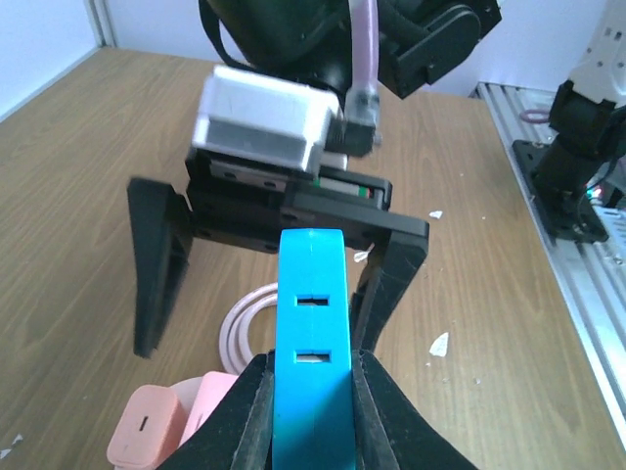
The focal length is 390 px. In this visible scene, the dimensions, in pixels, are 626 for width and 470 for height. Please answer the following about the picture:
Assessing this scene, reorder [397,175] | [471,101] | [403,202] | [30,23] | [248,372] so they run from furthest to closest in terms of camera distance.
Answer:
[471,101]
[30,23]
[397,175]
[403,202]
[248,372]

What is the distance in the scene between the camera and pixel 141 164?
1.553ft

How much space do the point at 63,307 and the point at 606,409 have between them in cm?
46.6

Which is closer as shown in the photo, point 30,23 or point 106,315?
point 106,315

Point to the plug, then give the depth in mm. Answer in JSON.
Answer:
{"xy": [311, 284], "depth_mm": 90}

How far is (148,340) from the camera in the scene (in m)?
0.165

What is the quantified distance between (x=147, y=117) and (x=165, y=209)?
451 mm

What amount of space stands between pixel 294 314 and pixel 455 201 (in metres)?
0.439

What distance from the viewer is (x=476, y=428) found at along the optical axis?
29.3 cm

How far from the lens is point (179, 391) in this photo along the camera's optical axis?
264 millimetres

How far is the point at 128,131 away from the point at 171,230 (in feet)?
1.374

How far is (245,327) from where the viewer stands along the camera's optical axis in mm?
330

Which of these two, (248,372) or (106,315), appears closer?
(248,372)

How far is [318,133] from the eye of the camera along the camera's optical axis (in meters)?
0.118

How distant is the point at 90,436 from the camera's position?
0.872 ft

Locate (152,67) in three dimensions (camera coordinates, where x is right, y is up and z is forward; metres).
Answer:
(-0.275, 0.297, 0.657)

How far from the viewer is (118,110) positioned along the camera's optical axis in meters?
0.555

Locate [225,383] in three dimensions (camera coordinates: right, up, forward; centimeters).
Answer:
(-4.8, -8.0, 21.3)
